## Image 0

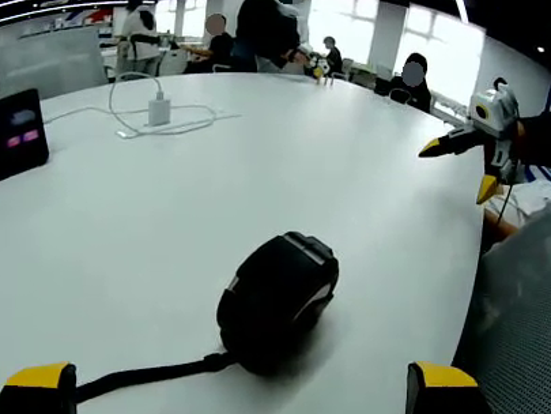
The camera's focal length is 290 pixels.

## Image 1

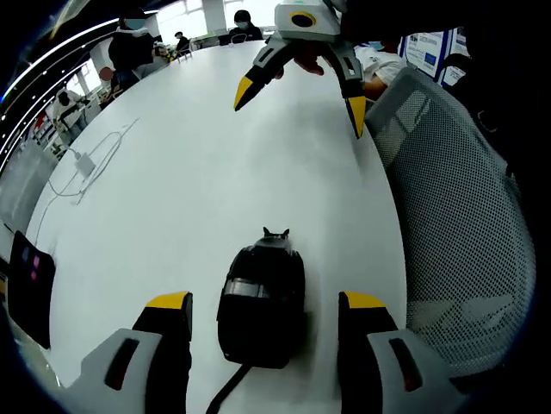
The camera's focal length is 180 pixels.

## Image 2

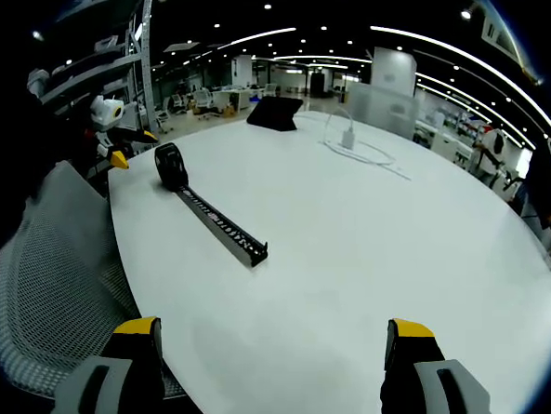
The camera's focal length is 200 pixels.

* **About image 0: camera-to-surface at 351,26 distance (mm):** 4707
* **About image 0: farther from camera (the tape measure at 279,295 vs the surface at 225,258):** surface at 225,258
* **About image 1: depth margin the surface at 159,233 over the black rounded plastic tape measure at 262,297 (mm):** 122
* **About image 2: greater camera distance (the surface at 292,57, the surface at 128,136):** surface at 292,57
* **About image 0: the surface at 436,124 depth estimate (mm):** 1359
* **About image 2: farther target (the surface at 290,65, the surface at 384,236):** surface at 290,65
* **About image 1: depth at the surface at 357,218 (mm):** 196
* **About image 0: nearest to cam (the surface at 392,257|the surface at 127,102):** surface at 392,257
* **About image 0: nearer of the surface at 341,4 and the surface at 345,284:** surface at 345,284
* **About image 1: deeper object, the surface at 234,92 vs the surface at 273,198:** surface at 234,92
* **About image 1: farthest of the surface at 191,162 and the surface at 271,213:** surface at 191,162
